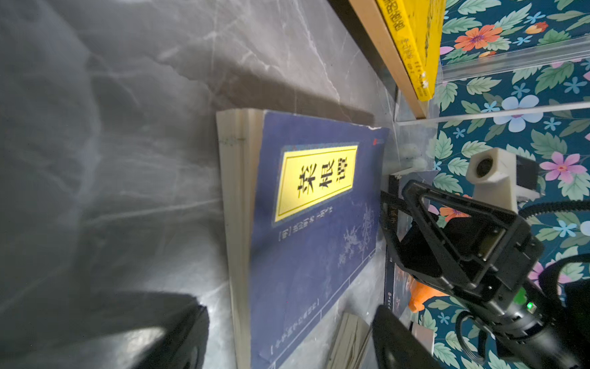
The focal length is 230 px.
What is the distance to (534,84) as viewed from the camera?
1.889ft

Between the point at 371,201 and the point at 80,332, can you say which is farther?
the point at 371,201

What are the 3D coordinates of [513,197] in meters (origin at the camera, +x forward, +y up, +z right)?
(0.203, -0.011, 0.196)

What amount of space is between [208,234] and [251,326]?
4.6 centimetres

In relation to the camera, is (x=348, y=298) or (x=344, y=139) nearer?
(x=344, y=139)

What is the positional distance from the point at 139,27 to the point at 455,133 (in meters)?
0.793

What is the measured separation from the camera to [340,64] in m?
0.176

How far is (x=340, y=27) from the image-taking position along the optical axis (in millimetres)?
171

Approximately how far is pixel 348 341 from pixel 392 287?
0.148 m

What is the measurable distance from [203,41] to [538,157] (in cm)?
79.0

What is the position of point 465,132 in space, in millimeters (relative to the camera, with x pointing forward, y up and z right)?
(652, 139, 489)

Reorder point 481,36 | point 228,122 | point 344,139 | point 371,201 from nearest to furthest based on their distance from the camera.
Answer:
point 228,122 < point 344,139 < point 371,201 < point 481,36

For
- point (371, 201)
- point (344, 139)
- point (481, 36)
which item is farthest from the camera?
point (481, 36)

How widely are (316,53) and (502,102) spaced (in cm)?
71.8

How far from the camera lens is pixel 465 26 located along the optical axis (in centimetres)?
51.7

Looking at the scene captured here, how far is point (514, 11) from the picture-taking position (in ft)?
1.545

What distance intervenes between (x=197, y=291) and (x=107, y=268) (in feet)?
0.114

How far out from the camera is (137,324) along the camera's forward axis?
7.6 centimetres

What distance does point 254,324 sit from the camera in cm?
10.5

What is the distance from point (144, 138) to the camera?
0.075m

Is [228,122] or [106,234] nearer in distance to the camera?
[106,234]

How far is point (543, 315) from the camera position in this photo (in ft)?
0.604

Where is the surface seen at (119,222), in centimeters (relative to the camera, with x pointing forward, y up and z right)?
(7.0, -1.1, -5.6)
